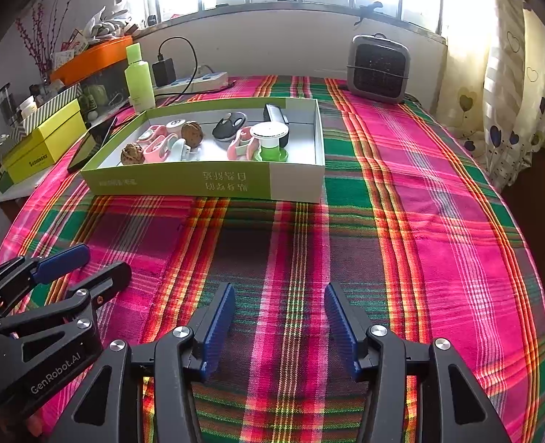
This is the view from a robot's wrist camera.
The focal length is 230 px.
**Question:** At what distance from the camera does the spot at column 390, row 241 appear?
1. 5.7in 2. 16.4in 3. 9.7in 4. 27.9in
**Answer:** 1. 5.7in

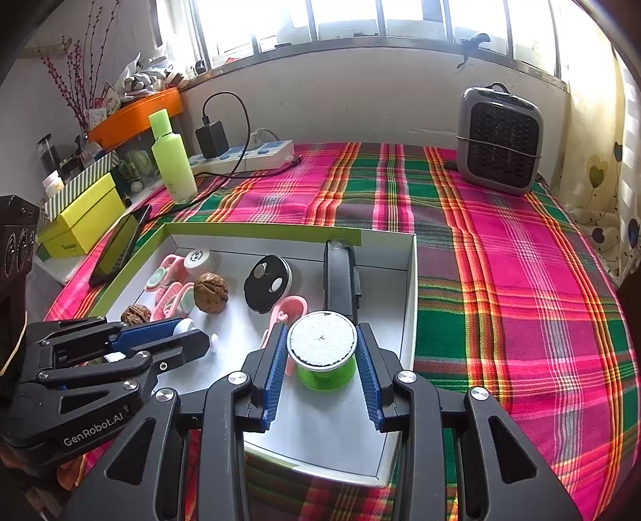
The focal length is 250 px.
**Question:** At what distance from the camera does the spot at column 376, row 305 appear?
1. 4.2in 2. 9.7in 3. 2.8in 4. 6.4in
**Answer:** 4. 6.4in

